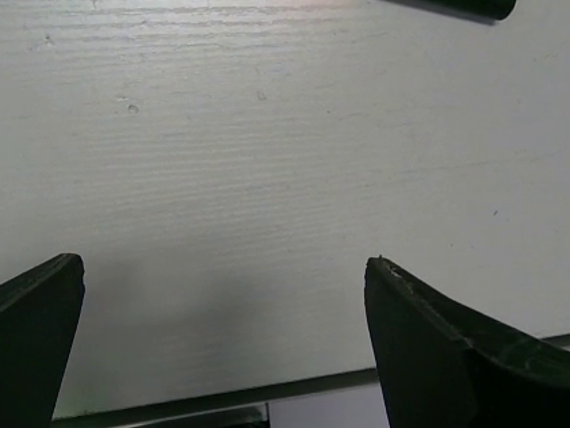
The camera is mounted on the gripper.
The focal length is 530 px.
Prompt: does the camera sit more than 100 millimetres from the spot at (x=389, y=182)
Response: Yes

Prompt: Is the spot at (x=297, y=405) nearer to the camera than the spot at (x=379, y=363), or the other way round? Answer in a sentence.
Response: That would be the spot at (x=379, y=363).

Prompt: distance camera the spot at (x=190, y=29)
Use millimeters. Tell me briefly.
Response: About 213 millimetres.

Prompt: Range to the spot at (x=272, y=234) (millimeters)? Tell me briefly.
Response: About 237 millimetres.

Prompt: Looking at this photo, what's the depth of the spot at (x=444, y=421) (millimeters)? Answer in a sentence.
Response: It's 92 millimetres away.

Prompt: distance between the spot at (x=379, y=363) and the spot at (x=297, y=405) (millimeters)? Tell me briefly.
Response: approx 130 millimetres

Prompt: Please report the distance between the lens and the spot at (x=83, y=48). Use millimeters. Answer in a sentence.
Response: Its depth is about 205 millimetres.

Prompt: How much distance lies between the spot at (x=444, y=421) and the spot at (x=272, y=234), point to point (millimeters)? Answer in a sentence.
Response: That's roughly 151 millimetres.

